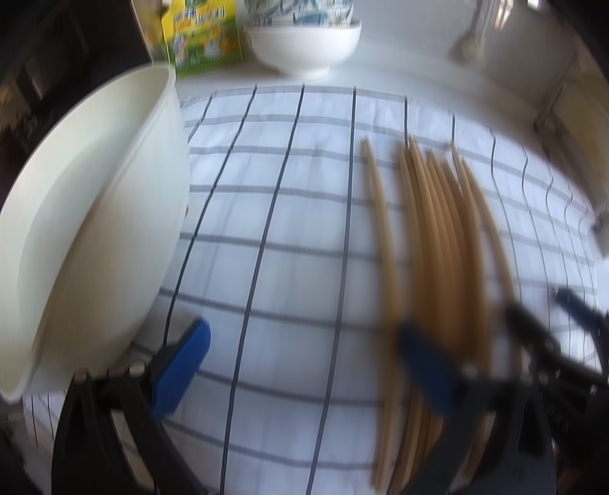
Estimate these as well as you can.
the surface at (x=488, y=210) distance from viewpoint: 0.137 meters.
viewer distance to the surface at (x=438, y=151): 0.161 meters.
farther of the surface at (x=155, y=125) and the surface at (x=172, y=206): The surface at (x=172, y=206).
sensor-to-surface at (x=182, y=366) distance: 0.078 meters.
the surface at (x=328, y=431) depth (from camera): 0.091 meters.
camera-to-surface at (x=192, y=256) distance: 0.130 meters.
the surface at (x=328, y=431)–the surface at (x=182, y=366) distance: 0.076 meters.
